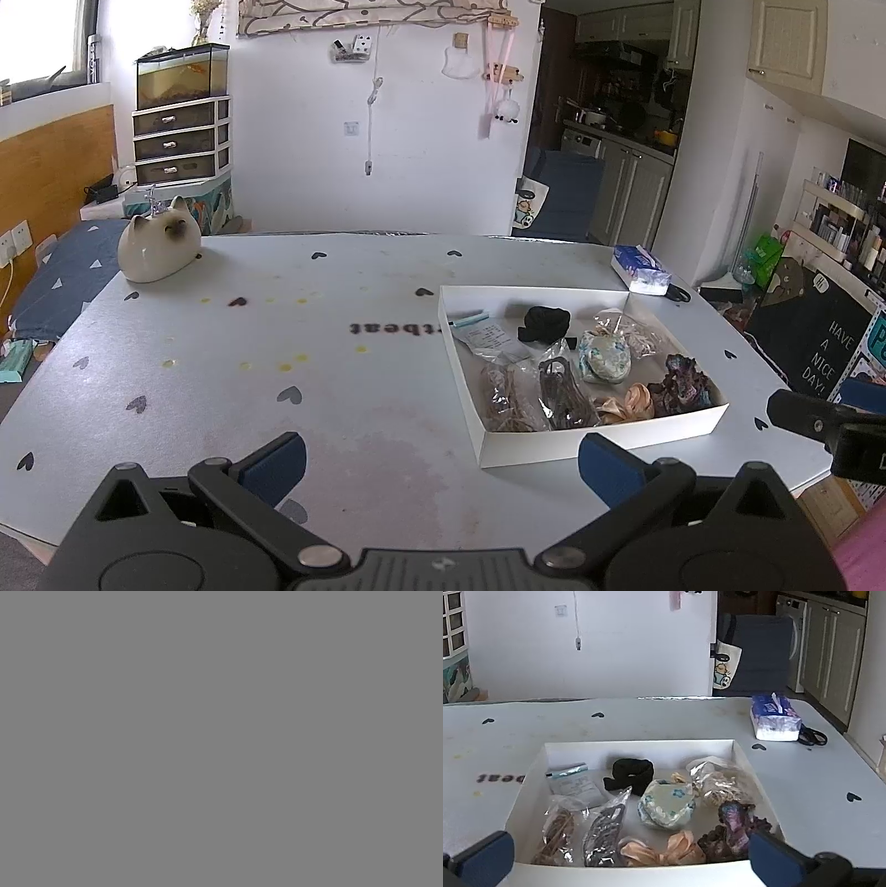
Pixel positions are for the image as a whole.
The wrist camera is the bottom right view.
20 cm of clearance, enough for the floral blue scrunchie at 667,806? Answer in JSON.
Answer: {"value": true}
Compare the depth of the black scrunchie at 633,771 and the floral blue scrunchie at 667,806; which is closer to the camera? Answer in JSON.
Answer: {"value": "floral blue scrunchie"}
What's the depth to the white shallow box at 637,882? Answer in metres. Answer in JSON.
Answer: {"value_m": 0.360}
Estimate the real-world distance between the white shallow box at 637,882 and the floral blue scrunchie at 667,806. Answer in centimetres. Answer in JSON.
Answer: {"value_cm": 11.5}
